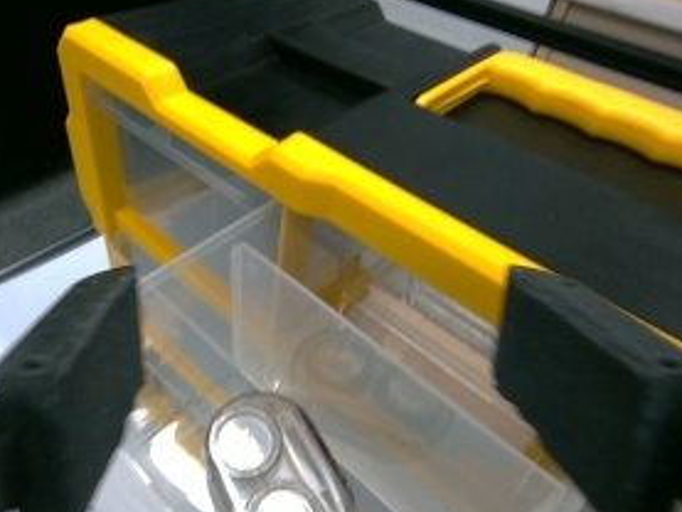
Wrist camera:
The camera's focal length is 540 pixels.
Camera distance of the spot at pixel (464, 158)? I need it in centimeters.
Approximately 17.9 centimeters.
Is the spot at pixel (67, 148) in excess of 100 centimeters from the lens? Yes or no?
Yes.
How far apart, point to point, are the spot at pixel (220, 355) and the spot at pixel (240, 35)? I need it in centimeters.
Approximately 13.7 centimeters.
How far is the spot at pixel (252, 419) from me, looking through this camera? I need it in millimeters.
Approximately 188 millimeters.
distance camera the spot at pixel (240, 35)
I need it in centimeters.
Approximately 23.0 centimeters.
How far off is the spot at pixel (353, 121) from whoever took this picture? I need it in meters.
Approximately 0.186 meters.
